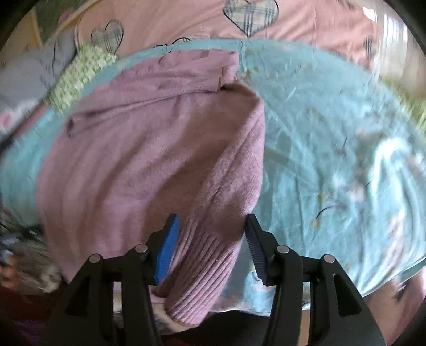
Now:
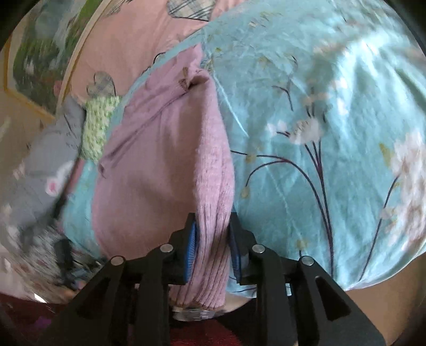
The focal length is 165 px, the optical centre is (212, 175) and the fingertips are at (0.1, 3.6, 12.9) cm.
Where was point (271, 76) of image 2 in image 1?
[328, 134]
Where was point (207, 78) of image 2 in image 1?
[254, 93]
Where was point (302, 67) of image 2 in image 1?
[350, 140]
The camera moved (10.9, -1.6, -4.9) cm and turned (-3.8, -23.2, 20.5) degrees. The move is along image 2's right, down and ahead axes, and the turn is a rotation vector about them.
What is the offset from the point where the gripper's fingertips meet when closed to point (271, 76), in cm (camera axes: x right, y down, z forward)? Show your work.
Same point in image 1: (328, 134)
Lens distortion: too large to triangulate
Estimated depth ≈ 14.5 cm
Right of the camera ≈ 6.3 cm
Down from the camera ≈ -10.6 cm
Offset = (right, down, depth) - fingertips = (6.3, -10.6, 14.5) - (0.1, 3.6, 12.9) = (6.2, -14.2, 1.6) cm
Between the fingers? no
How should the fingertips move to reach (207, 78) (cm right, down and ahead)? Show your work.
Same point in image 1: (254, 93)
Lens distortion: significant, but it mostly cancels in the depth
With the camera's turn undone = (254, 93) rotated by (3.8, 23.2, -20.5) degrees = (296, 38)
Shift in x = 296 - 207 = 89 px
Pixels from centre = 296 - 212 = 84 px
Depth = (focal length × move right - pixels from centre × move ahead) / shift = (165 × 10.9 - 84 × (-4.9)) / 89 = (1798.5 - (-411.6)) / 89 = 2210.1 / 89 = 24.8 cm
Right of the camera ≈ -0.9 cm
Down from the camera ≈ -16.7 cm
Offset = (right, down, depth) - fingertips = (-0.9, -16.7, 24.8) - (0.1, 3.6, 12.9) = (-1.0, -20.3, 11.9) cm
Between the fingers? no
